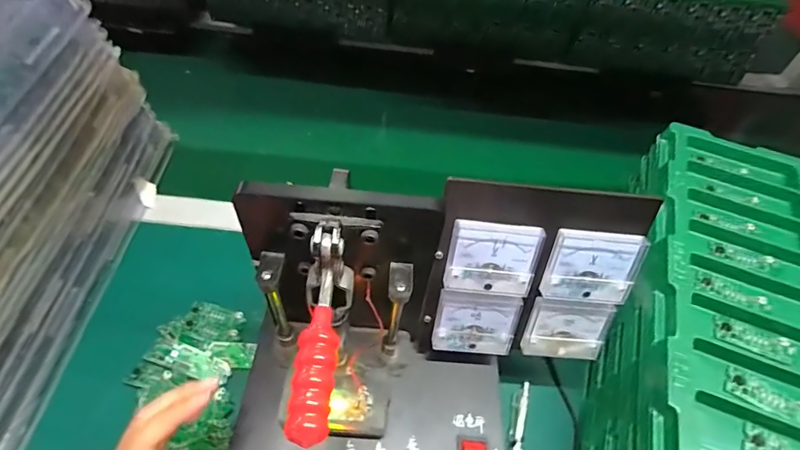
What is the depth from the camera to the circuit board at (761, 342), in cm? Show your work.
Edge pixels: (713, 324), (795, 354)
Actual size parallel to the image plane ≈ 6.8 cm
Size in the image = √((795 − 713)² + (354 − 324)²) = 87 px
Focal length ≈ 430 px
Depth = focal length × actual size / size in the image = 430 × 6.8 / 87 = 33.6 cm
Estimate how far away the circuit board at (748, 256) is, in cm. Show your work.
Edge pixels: (710, 246), (775, 265)
Actual size parallel to the image plane ≈ 6.1 cm
Size in the image = √((775 − 710)² + (265 − 246)²) = 68 px
Depth = focal length × actual size / size in the image = 430 × 6.1 / 68 = 38.6 cm
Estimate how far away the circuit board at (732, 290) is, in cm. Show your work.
Edge pixels: (695, 277), (770, 307)
Actual size parallel to the image plane ≈ 6.9 cm
Size in the image = √((770 − 695)² + (307 − 277)²) = 81 px
Depth = focal length × actual size / size in the image = 430 × 6.9 / 81 = 36.6 cm
